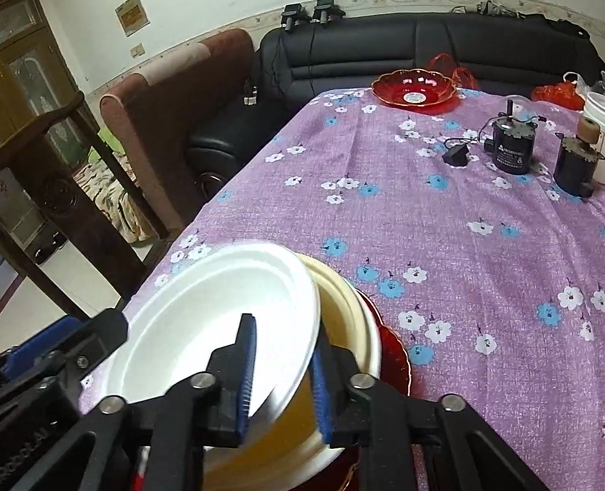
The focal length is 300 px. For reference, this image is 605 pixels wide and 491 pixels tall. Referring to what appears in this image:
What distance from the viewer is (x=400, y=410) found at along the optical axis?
0.067m

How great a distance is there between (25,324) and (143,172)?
1571 millimetres

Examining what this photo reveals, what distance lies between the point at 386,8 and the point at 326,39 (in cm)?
40.0

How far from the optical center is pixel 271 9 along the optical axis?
134.2 centimetres

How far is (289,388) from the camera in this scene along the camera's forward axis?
9.0 centimetres

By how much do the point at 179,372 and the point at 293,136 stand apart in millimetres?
412

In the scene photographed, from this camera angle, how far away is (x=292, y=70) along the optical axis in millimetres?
1343

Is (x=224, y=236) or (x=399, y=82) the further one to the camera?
(x=399, y=82)

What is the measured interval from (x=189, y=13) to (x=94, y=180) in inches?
52.66

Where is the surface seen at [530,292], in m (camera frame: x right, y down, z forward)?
(0.198, 0.040, 0.204)

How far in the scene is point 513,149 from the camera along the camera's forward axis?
11.42 inches

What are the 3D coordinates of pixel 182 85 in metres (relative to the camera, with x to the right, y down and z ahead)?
(-0.529, -0.729, 1.149)

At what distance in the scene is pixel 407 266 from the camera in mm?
259

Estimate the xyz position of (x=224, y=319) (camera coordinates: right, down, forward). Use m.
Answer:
(-0.046, 0.045, 0.174)

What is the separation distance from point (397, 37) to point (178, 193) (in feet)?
4.120

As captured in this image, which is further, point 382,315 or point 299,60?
point 299,60

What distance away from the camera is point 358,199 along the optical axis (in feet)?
1.101

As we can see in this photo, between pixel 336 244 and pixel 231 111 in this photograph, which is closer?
pixel 336 244

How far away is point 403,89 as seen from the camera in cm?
52.6

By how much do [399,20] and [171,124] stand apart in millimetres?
1156

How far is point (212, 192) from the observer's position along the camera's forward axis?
1399 millimetres

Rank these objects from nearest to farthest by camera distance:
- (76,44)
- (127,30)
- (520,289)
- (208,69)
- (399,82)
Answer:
1. (520,289)
2. (399,82)
3. (208,69)
4. (127,30)
5. (76,44)

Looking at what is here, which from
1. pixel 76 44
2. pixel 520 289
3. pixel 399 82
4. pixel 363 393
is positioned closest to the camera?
pixel 363 393
